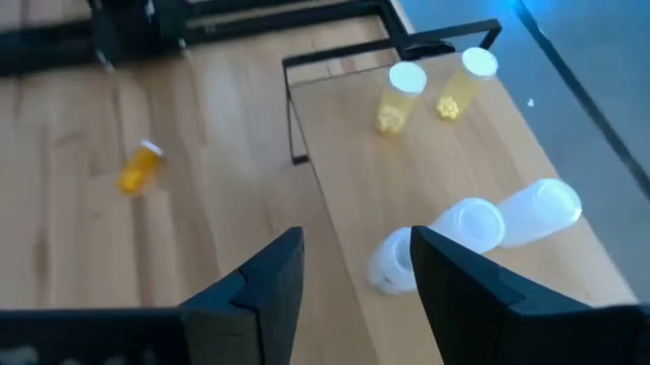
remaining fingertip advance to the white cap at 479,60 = 6 inches.
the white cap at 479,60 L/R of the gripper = Right.
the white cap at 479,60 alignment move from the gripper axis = Right by 4 inches, up by 2 inches.
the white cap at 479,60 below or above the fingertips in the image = Above.
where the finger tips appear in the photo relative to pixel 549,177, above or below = Below.
